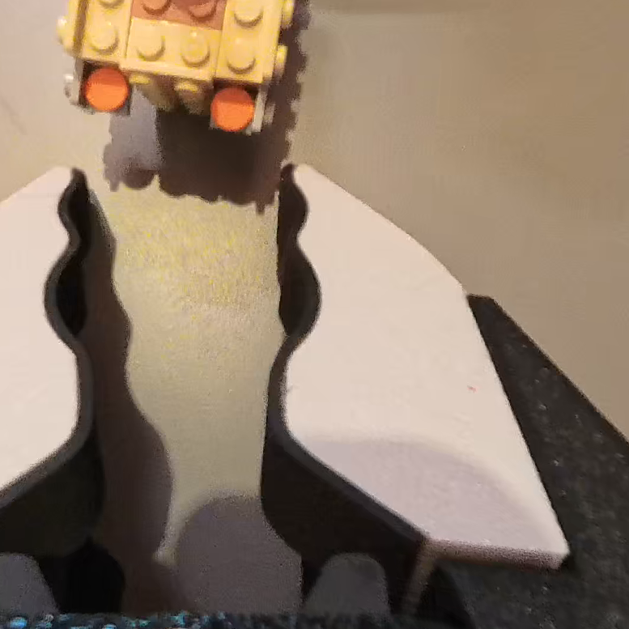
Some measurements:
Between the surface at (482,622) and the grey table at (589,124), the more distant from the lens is the grey table at (589,124).
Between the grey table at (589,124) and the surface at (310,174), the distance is 0.075 meters.
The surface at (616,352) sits 0.155 meters from the camera.
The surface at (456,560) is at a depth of 0.068 meters.
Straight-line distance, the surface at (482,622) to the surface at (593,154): 0.124 meters.
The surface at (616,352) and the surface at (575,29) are 0.075 meters apart.
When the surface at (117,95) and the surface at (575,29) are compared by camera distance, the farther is the surface at (575,29).
